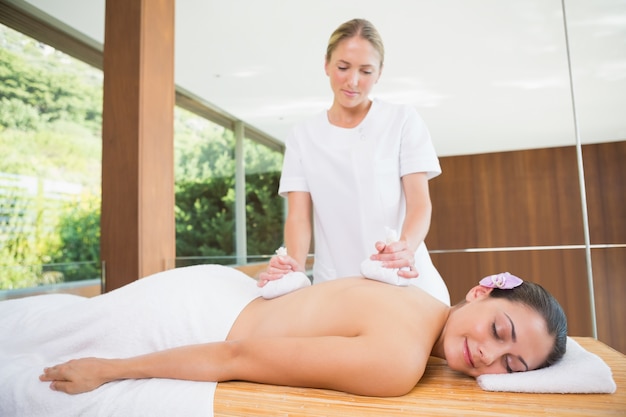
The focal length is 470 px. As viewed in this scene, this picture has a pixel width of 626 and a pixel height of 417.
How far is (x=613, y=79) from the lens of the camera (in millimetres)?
2066

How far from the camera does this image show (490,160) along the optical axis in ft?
23.4

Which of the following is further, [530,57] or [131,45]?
[530,57]

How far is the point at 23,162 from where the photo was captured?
11.2ft

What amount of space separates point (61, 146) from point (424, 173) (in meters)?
3.14

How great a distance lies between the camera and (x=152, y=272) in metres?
2.46

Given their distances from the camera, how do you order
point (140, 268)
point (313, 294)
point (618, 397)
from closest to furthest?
point (618, 397), point (313, 294), point (140, 268)

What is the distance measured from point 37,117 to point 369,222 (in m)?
2.98

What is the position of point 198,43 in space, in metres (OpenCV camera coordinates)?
(-1.02, -1.47, 4.18)

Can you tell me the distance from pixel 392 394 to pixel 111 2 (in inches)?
95.6

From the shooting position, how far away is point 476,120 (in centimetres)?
600

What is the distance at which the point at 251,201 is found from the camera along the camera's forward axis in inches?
269

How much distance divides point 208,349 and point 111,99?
179cm

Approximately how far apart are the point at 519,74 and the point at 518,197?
8.34 ft

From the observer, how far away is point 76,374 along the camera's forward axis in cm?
109

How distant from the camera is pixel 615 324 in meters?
2.13

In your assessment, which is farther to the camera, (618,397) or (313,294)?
(313,294)

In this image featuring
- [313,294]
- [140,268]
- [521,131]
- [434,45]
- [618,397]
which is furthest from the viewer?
[521,131]

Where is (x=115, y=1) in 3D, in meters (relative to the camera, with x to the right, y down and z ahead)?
(-1.04, -1.09, 2.48)

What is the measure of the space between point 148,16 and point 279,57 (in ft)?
7.12

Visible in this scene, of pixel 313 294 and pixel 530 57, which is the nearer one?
pixel 313 294

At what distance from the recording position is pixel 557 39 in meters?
4.14

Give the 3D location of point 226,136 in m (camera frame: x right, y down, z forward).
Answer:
(-1.16, -0.97, 6.30)
